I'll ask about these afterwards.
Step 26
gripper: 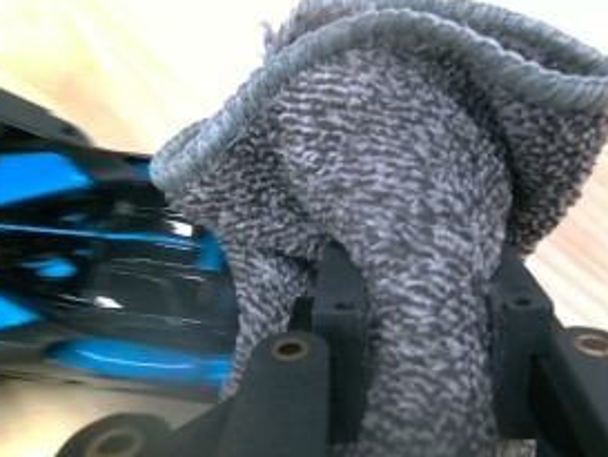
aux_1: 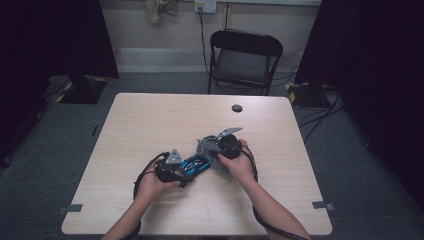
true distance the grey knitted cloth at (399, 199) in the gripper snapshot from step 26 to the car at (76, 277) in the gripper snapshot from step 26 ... 89 mm
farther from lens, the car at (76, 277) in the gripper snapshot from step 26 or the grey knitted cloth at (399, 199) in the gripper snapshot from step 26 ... the car
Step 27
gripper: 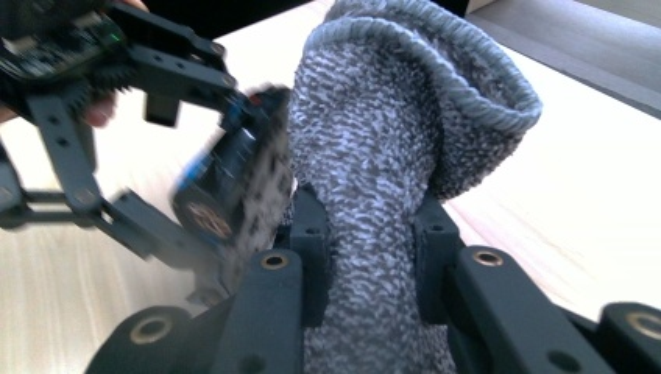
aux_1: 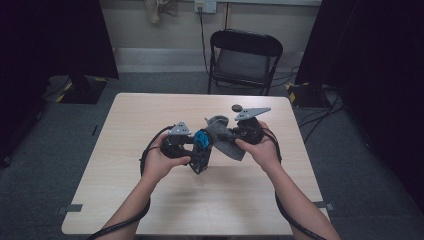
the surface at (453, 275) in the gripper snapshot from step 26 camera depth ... 71 mm
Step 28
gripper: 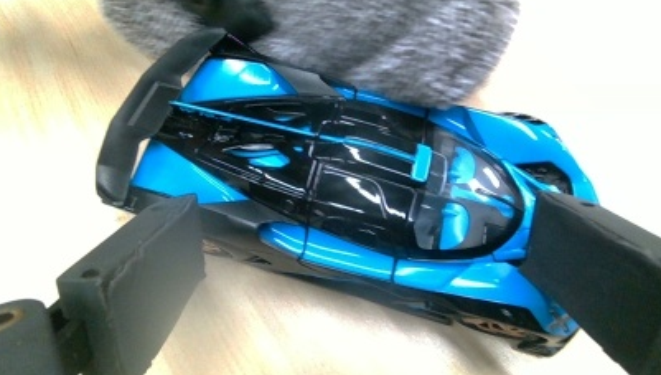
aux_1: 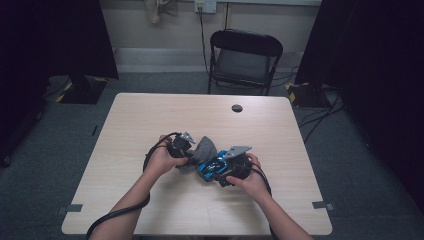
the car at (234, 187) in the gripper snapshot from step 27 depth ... 115 mm
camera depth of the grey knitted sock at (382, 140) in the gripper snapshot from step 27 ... 83 mm
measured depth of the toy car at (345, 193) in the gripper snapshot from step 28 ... 92 mm
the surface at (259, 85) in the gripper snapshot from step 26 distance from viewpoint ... 80 mm
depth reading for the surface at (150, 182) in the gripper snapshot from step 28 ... 97 mm
